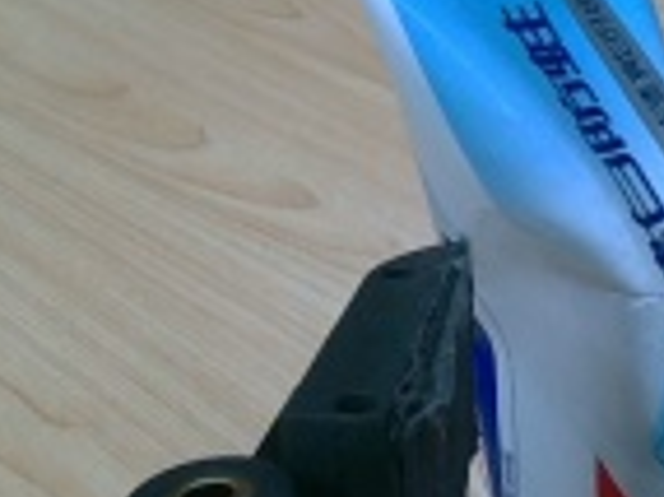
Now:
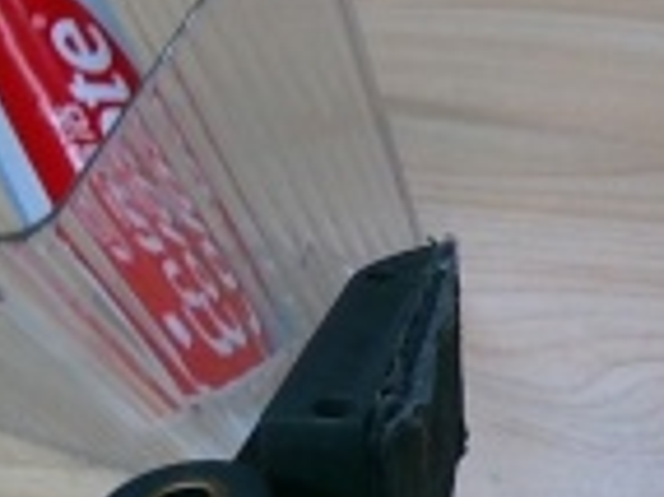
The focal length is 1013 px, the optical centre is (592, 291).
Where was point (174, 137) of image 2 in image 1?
out of view
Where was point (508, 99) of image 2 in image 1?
out of view
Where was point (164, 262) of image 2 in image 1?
out of view
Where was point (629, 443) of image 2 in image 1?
out of view
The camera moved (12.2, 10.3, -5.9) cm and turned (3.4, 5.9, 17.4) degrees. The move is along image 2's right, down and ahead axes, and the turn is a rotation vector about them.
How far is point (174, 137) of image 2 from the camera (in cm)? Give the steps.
In image 1: out of view, so can't triangulate
Depth by eye ≈ 16.1 cm
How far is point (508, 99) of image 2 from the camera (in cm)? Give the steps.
In image 1: out of view, so can't triangulate
Depth by eye ≈ 30.3 cm
